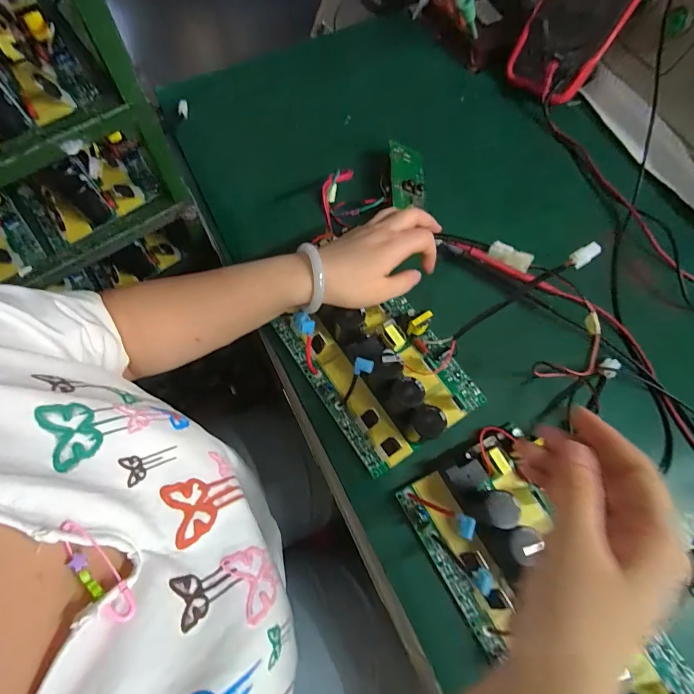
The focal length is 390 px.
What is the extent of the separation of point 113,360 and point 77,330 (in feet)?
0.171

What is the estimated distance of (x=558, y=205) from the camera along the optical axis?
1.648 feet

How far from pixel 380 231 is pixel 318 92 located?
1.076ft

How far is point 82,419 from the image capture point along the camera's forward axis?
22.4cm

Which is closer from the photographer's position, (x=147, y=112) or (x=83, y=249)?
(x=147, y=112)

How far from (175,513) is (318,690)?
0.364 meters

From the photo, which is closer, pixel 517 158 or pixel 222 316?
pixel 222 316

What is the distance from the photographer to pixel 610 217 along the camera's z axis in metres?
0.493

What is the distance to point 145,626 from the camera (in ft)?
0.649

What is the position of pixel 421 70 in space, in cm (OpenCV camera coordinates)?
(9.7, -37.5, 54.0)

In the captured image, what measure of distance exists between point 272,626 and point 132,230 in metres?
0.401

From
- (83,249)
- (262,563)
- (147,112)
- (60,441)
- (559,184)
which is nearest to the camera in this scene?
(60,441)

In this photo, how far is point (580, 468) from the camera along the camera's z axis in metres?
0.218

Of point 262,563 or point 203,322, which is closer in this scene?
point 262,563

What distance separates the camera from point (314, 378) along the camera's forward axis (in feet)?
1.319

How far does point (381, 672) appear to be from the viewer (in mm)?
453

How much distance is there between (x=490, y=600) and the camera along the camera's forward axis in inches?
13.22

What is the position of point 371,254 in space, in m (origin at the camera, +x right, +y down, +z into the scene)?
(0.019, -0.081, 0.345)

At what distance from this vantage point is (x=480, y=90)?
1.789 feet

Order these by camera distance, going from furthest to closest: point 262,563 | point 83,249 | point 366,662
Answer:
point 366,662 > point 83,249 > point 262,563

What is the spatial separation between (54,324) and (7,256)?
0.202 metres

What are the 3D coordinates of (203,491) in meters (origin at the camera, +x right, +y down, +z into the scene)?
(-0.101, 0.100, 0.263)

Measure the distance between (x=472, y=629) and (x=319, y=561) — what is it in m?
0.232
